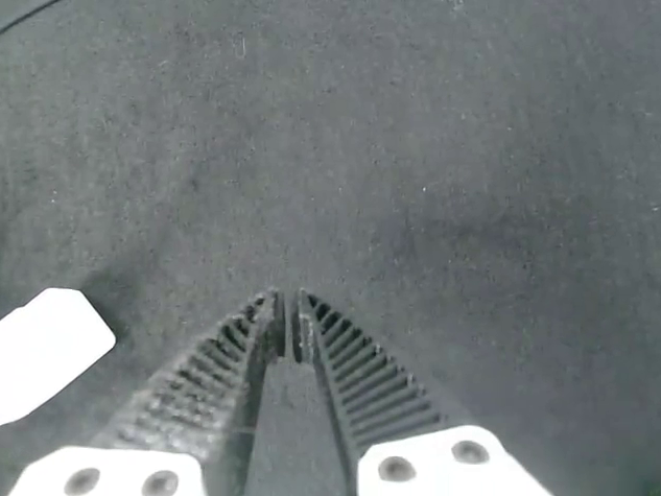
Q1. The surface at (299, 282) to the surface at (386, 109), how far in cm? Round it.
A1. 8 cm.

Q2. How far away from the viewer does the surface at (299, 282) sit in cm? Round it.
A2. 19 cm.

Q3. Does the surface at (300, 124) sit beyond the 9 cm mark from the camera?
A3. Yes.

Q4. 45 cm: is the surface at (640, 387) farther than that from the camera?
A4. No.

Q5. Is the surface at (386, 109) less than 30 cm from the camera?
A5. Yes.

Q6. distance camera the surface at (158, 138)
In cm, please. Round it.
A6. 20 cm.

Q7. For this image, is the surface at (613, 206) less than 50 cm away from the camera?
A7. Yes.

Q8. Distance between the surface at (640, 387) and the surface at (309, 218) please
In cm, please. Round it.
A8. 15 cm.

